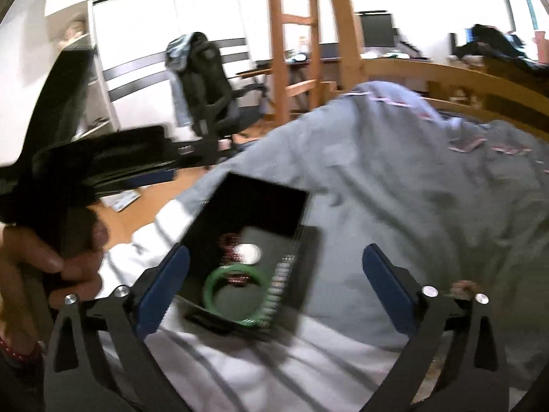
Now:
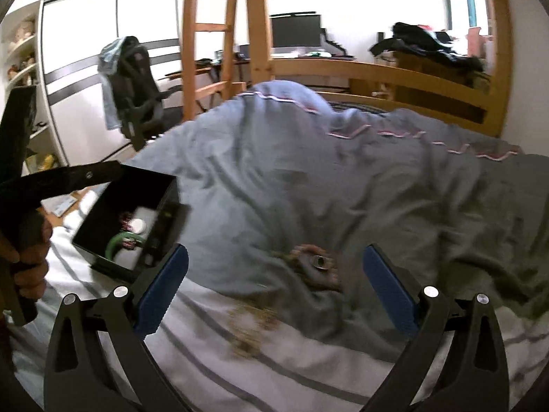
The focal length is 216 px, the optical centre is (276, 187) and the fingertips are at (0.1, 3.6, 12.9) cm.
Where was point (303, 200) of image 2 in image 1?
[457, 228]
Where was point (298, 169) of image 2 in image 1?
[444, 189]
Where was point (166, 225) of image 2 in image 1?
[298, 256]
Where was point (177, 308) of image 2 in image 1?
[328, 374]
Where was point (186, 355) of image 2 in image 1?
out of view
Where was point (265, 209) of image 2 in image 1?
[425, 239]
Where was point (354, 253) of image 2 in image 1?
[506, 290]
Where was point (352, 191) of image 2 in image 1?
[497, 218]
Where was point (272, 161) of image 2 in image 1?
[414, 177]
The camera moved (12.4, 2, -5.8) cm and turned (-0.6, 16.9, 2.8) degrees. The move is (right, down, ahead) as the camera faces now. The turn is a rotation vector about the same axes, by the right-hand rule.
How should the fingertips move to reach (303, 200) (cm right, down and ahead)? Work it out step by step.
Match in image 1: (457, 228)
Lens distortion: too large to triangulate
Depth by eye ~ 31.1 cm
Right of the camera = (x - centre x) * depth / focal length = (303 - 276) * 31.1 / 216 = 3.9 cm
Down from the camera = (y - centre y) * depth / focal length = (200 - 187) * 31.1 / 216 = 1.9 cm
From the fingertips = (right, down, depth) - fingertips = (3.9, 1.9, 31.1) - (0.1, 3.6, 12.9) = (3.8, -1.7, 18.2) cm
Is that point where the fingertips would close? no
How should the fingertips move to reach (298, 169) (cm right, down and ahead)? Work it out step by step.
Match in image 1: (444, 189)
Lens distortion: too large to triangulate
Depth by eye ~ 35.1 cm
Right of the camera = (x - centre x) * depth / focal length = (298 - 276) * 35.1 / 216 = 3.6 cm
Down from the camera = (y - centre y) * depth / focal length = (169 - 187) * 35.1 / 216 = -2.9 cm
From the fingertips = (right, down, depth) - fingertips = (3.6, -2.9, 35.1) - (0.1, 3.6, 12.9) = (3.5, -6.5, 22.2) cm
Is that point where the fingertips would close? no
